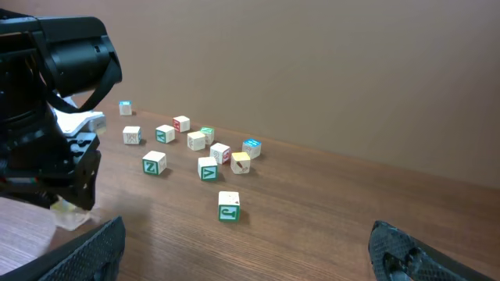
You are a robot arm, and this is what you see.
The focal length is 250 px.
Input: Assuming x increases rightward, does the cream cube at [130, 131] have a smaller x-coordinate than the image's centre pixel?
Output: yes
Input: Which direction word would mislead someone about where the cream cube at [130, 131] is relative to the neighbour cube at [207, 163], right or left?
Output: right
